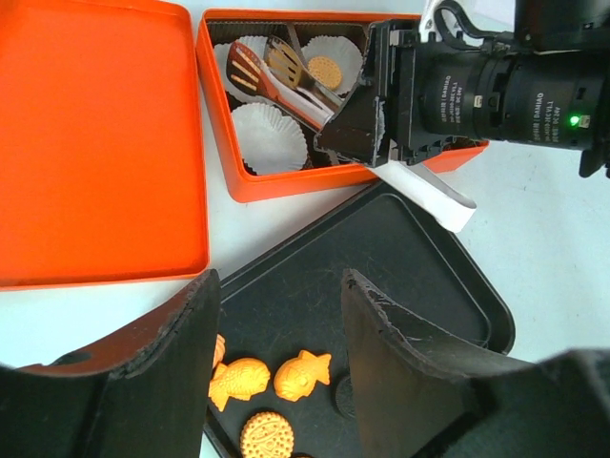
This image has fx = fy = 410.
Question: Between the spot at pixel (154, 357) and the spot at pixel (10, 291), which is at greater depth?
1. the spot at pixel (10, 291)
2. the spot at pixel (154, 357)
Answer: 1

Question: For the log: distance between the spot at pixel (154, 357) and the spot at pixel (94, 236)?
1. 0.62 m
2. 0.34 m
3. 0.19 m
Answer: 2

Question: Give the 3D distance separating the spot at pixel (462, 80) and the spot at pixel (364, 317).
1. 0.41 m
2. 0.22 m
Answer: 2

